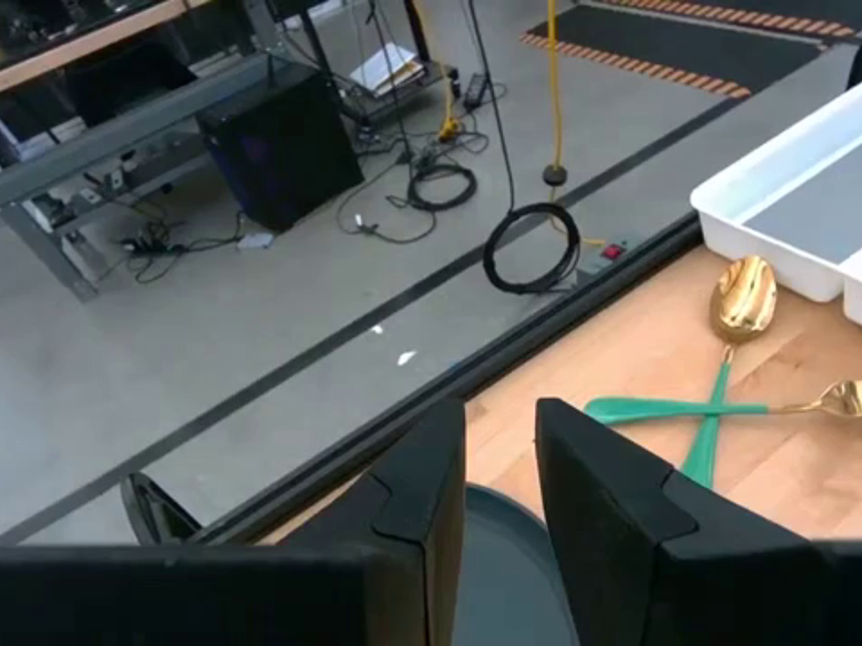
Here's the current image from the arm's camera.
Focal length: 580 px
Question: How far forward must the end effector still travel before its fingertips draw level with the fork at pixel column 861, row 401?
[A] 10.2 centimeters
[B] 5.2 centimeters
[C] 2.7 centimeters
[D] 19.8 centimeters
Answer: D

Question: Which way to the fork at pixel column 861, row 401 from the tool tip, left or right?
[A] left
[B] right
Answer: B

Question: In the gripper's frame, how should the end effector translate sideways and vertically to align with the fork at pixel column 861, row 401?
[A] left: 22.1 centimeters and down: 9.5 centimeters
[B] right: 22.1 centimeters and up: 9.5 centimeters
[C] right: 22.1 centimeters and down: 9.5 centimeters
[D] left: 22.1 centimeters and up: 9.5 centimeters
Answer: C

